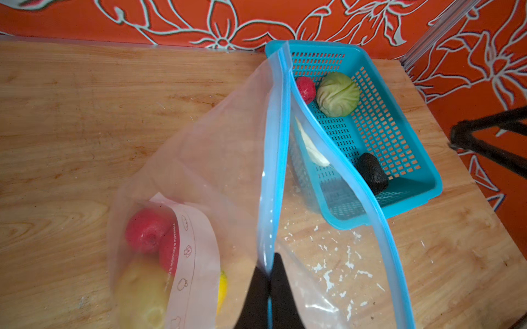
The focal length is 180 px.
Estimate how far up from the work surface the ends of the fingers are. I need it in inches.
9.3

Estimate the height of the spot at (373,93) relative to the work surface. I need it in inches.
3.2

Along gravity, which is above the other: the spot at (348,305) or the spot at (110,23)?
spot at (110,23)

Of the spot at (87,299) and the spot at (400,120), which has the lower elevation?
spot at (87,299)

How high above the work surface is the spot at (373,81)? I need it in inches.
3.7

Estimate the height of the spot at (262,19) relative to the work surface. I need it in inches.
2.5

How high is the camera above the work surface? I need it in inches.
13.4

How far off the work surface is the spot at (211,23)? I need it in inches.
1.7

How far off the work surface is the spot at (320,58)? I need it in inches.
3.2

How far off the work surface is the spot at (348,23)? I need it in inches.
3.1

